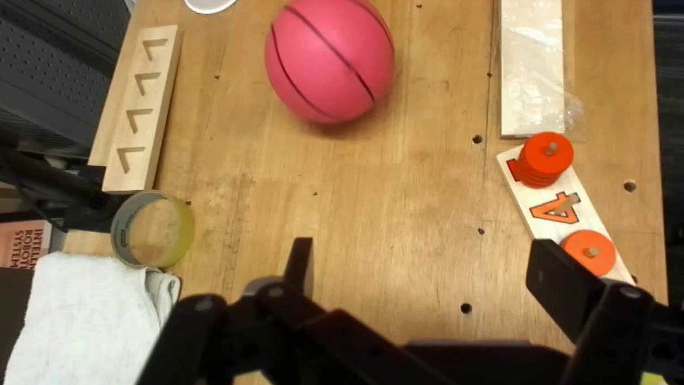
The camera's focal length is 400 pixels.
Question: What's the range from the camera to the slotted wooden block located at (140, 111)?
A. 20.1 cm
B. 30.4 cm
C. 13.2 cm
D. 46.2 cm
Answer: D

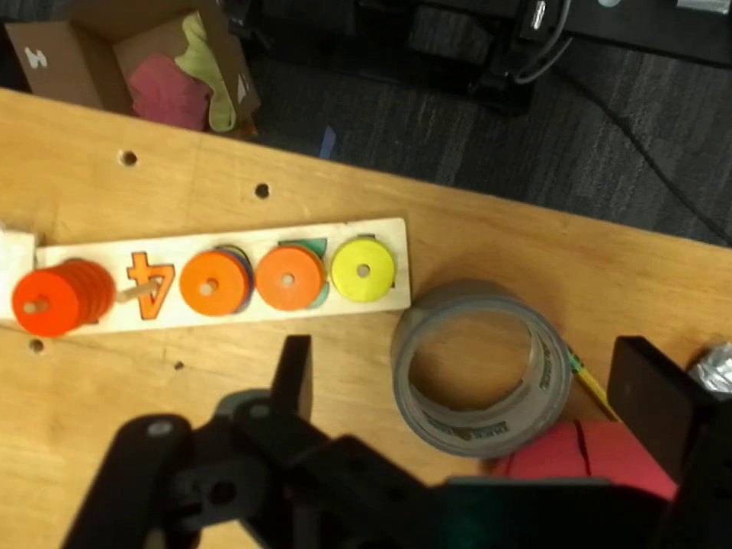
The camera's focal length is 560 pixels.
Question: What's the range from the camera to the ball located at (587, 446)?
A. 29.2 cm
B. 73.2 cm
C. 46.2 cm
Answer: A

